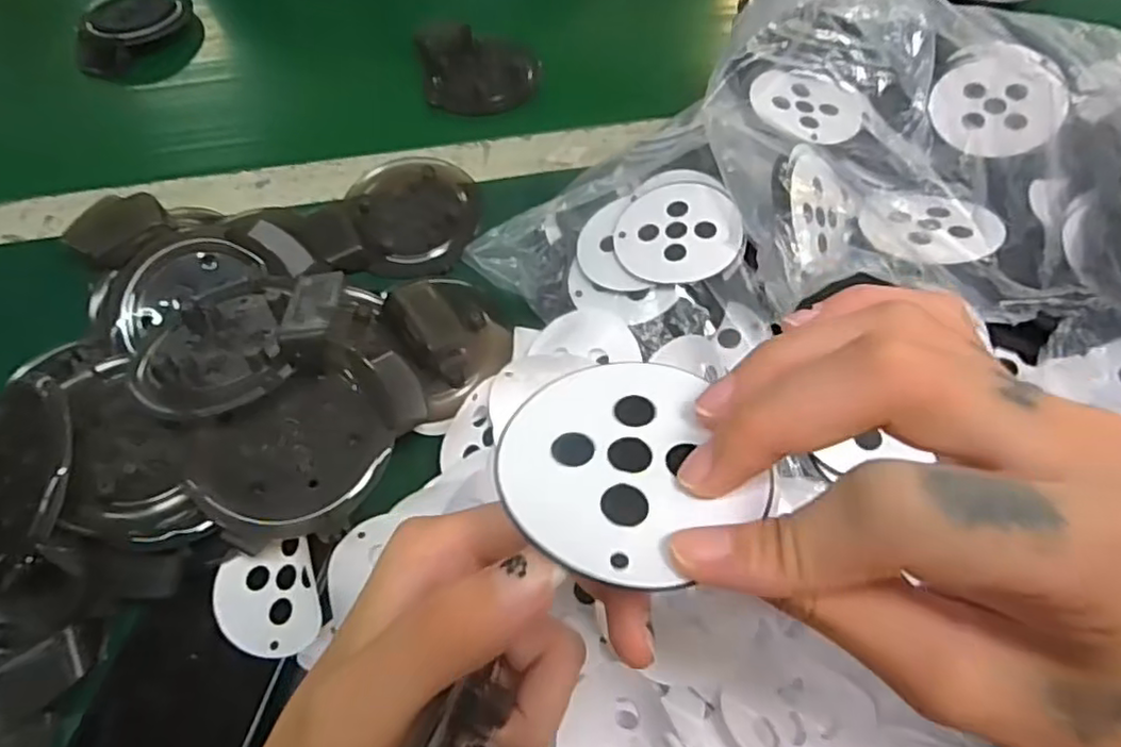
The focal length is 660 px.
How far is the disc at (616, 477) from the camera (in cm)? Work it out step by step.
Edge pixels: (494, 477), (772, 477)
Real size ~ 6.6 cm
Size in the image = 772 - 494 = 278 px
Distance from the camera = focal length * real size / size in the image = 660 * 6.6 / 278 = 15.7 cm
